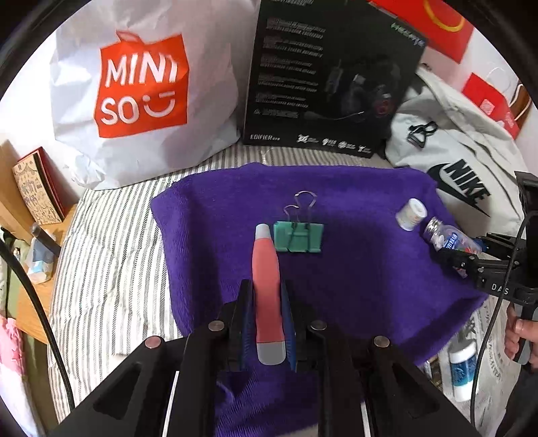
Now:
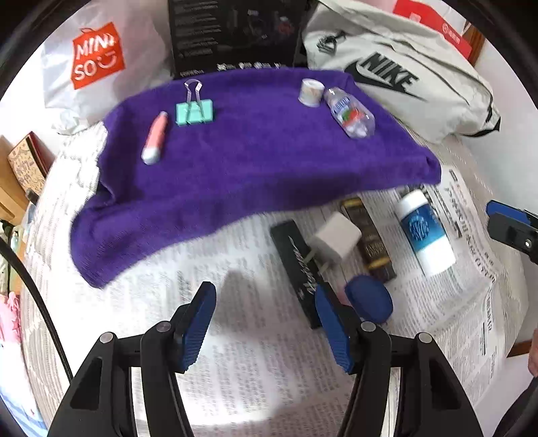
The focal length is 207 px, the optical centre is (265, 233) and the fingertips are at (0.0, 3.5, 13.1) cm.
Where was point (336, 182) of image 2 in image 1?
[431, 345]
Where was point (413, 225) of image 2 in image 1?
[457, 372]
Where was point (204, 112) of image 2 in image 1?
[311, 239]
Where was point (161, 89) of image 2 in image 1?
[242, 177]
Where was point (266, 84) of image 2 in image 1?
[361, 187]
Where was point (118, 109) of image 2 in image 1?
[178, 198]
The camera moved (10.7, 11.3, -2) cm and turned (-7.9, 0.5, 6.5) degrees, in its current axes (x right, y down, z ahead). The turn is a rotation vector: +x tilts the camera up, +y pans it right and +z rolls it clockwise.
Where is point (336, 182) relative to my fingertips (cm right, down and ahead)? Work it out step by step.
Same point in image 1: (431, 345)
Lens distortion: too large to triangulate
Depth ≈ 15.2 cm
Right of the camera ≈ 5.5 cm
Down from the camera ≈ -4.0 cm
Offset = (right, down, depth) − fingertips = (5.5, -4.0, 15.2) − (0.0, 3.5, 13.1) = (5.5, -7.5, 2.1) cm
Between the fingers? no
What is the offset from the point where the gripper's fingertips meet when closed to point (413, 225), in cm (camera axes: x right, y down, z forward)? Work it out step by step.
Same point in image 1: (457, 372)
Lens distortion: too large to triangulate
Depth ≈ 14.7 cm
Right of the camera ≈ 12.9 cm
Down from the camera ≈ -0.7 cm
Offset = (right, down, depth) − fingertips = (12.9, -0.7, 14.7) − (0.0, 3.5, 13.1) = (12.9, -4.2, 1.6) cm
Between the fingers? no
